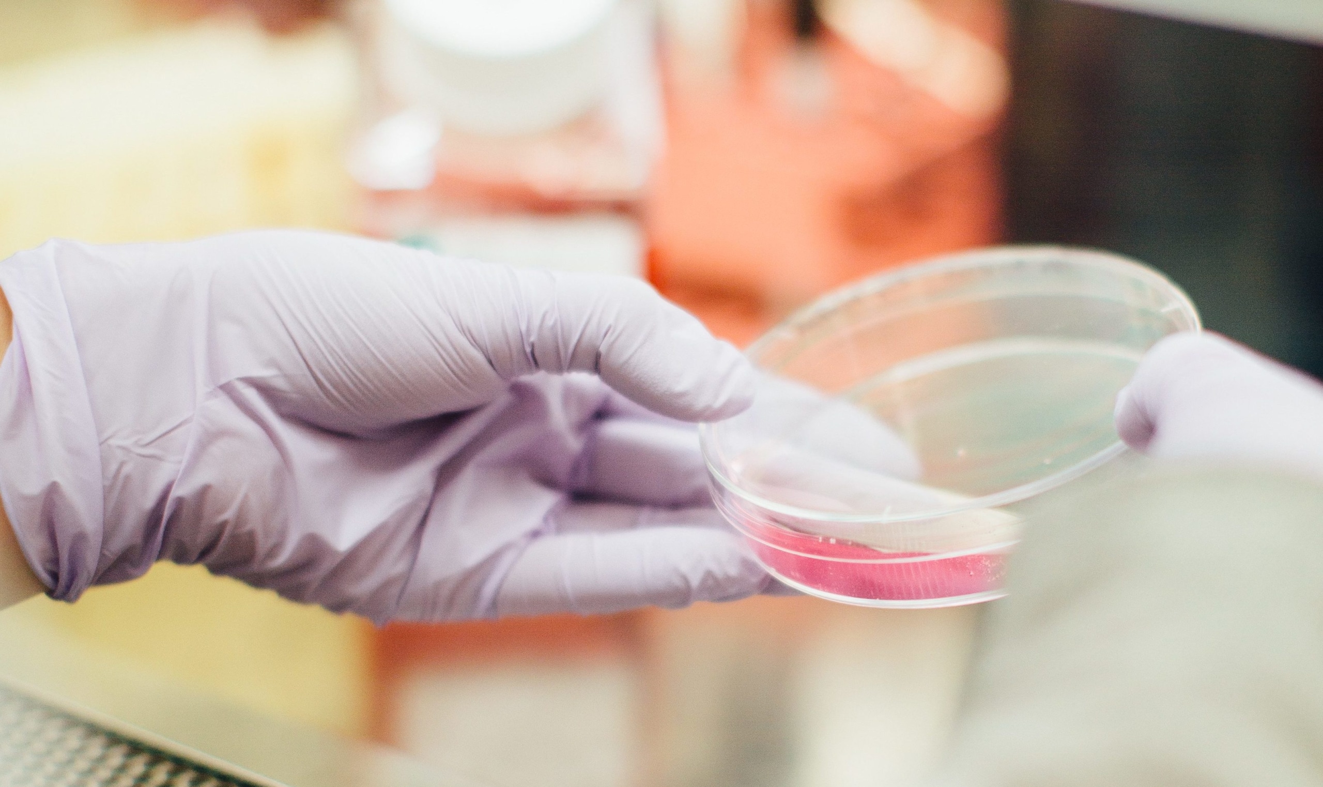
Along the camera's viewing axis, the petri dish rim @ 945,269 is 9 inches out.
Along the camera's viewing axis, pixel 99,125 is 12 inches out.
Along the camera's viewing axis, the transparent plastic dish @ 934,417 is 9 inches out.
Along the camera's viewing axis, pixel 339,471 is 7 inches out.
